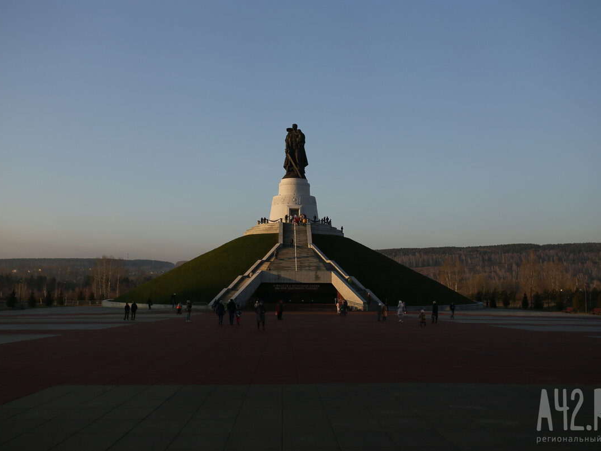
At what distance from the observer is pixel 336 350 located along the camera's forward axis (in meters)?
18.0

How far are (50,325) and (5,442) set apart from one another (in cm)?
2559

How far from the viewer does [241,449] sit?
7.24m

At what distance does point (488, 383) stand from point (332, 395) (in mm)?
3799

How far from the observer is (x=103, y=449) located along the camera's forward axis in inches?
285

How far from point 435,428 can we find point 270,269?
4818 centimetres

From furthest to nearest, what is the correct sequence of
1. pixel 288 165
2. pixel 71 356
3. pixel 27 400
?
pixel 288 165
pixel 71 356
pixel 27 400

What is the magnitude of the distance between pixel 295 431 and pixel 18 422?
4537 millimetres

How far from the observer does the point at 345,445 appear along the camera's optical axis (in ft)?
24.2

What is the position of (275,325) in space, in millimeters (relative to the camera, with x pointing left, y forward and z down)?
(1426, 30205, 5669)

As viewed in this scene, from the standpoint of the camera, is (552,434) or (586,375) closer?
(552,434)

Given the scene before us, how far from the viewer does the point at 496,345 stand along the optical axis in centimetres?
1951

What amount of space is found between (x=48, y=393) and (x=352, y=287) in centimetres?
4238

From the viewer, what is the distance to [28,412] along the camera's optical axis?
363 inches

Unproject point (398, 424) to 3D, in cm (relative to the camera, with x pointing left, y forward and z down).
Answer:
(-154, 837, 313)

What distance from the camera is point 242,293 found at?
49.1 meters

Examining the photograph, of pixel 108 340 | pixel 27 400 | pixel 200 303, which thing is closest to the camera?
pixel 27 400

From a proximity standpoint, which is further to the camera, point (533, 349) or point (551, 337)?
point (551, 337)

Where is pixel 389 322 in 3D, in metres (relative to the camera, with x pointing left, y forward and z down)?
(-5.61, 33.52, 6.10)

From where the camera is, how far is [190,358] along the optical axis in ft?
52.5

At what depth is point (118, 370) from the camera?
13.8 metres

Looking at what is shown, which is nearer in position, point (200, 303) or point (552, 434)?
point (552, 434)

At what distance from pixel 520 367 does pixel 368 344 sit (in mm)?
6794
